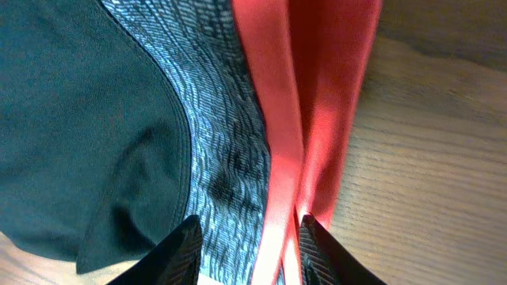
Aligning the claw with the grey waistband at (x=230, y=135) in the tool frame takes 0.01 metres to the left and 0.02 metres up.
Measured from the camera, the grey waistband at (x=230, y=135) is 0.13 metres away.
